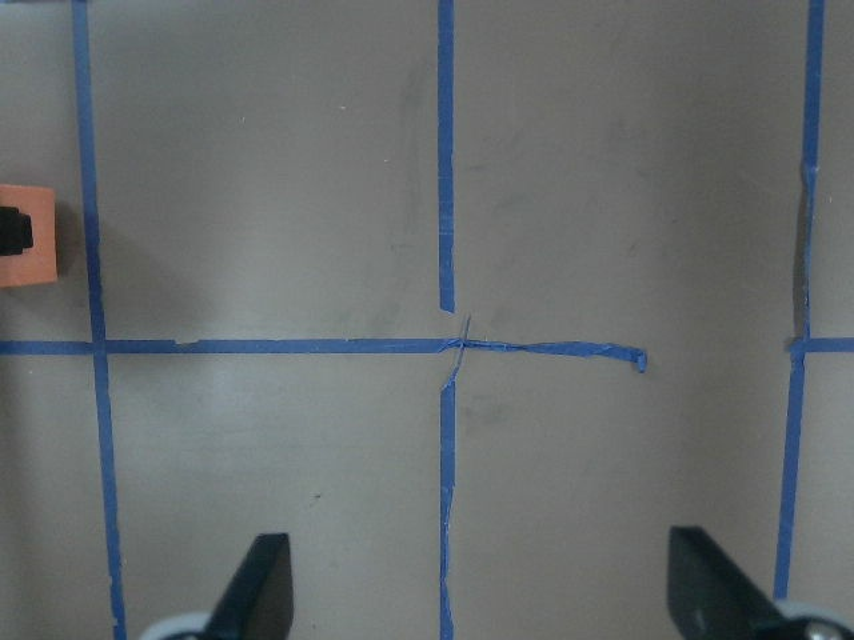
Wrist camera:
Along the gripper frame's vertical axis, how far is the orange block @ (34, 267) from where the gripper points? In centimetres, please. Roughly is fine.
7 cm up
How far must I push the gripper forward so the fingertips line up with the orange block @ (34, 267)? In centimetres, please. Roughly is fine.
about 24 cm
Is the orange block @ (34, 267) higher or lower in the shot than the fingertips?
higher
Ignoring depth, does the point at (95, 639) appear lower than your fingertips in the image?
yes
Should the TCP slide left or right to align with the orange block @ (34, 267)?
left
